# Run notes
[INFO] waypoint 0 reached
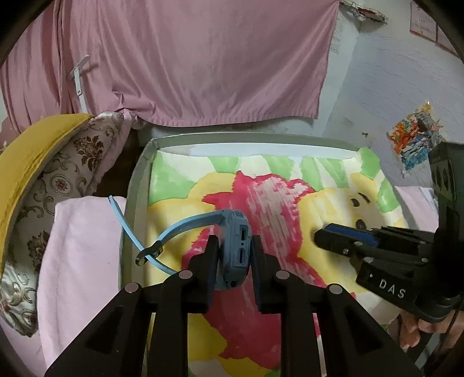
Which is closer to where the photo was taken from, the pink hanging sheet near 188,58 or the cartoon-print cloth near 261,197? the cartoon-print cloth
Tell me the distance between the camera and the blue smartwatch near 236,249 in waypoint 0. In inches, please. roughly 4.1 inches
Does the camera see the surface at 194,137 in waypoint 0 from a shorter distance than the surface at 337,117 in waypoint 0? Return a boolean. true
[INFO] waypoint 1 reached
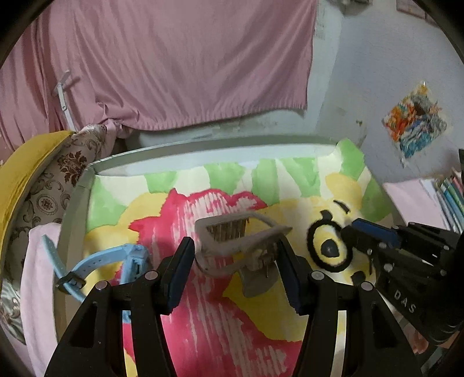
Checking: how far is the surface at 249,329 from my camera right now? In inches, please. roughly 3.7 inches
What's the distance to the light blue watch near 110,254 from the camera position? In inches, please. roughly 3.9 inches
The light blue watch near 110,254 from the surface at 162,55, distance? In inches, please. roughly 39.1 inches
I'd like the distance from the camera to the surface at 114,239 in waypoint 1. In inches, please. roughly 4.9 inches
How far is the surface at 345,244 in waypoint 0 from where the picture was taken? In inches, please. roughly 4.9 inches
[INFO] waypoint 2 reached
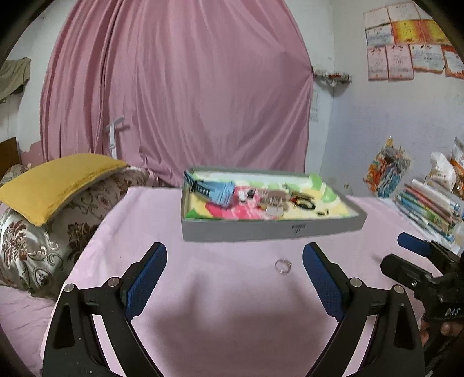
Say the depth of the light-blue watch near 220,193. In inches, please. roughly 11.8 inches
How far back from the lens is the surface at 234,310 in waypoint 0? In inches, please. roughly 4.6 inches
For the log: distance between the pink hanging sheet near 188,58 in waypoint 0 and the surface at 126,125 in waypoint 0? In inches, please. roughly 19.2 inches
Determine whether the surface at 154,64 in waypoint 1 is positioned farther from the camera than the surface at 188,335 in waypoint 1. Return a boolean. true
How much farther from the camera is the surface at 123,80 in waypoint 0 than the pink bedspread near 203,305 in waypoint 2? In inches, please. 22.2 inches
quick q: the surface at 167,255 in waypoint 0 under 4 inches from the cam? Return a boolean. false
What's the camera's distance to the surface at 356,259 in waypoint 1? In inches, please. roughly 4.9 inches
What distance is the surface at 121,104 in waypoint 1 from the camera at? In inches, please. roughly 31.4 inches
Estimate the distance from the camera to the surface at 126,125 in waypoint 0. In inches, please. roughly 28.7 inches
